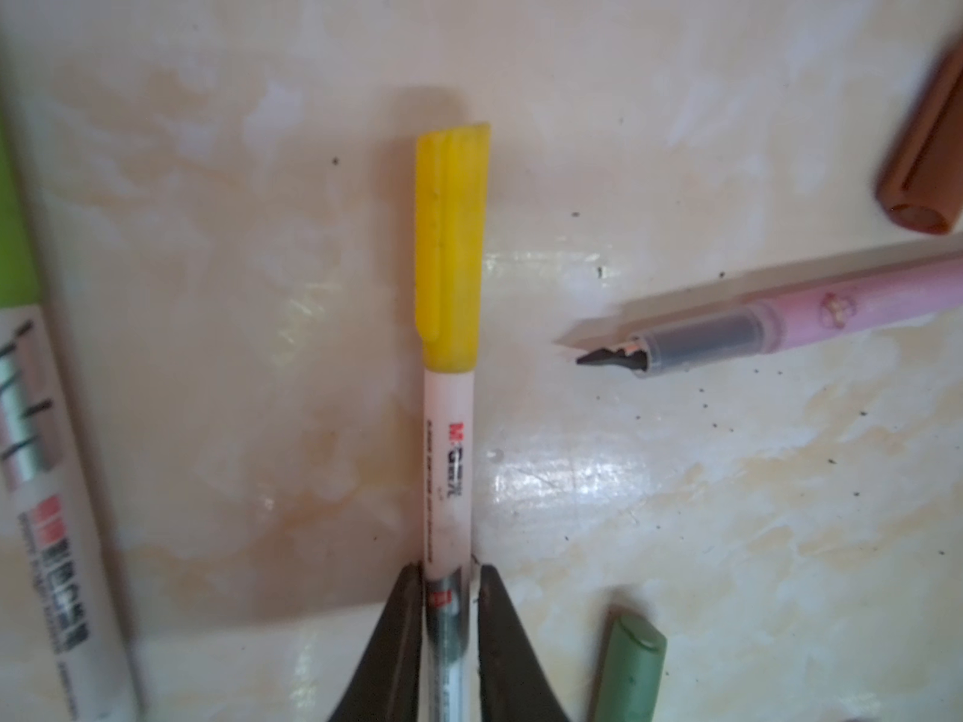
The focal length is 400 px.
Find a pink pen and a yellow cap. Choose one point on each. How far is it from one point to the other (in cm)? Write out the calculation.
Pink pen: at (792, 319), depth ~ 8.7 cm
Yellow cap: at (452, 151), depth ~ 6.6 cm
Difference in the image plane ~ 7.7 cm
Depth difference = 8.7 - 6.6 = 2.1 cm
Straight-line distance = sqrt(difference in the image plane**2 + depth difference**2) = sqrt(7.7**2 + 2.1**2) = 8.0 cm
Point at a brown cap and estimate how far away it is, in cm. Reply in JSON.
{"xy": [929, 161], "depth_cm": 8.7}
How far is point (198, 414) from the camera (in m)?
0.083
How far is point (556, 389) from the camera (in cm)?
9.4
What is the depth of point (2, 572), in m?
0.084
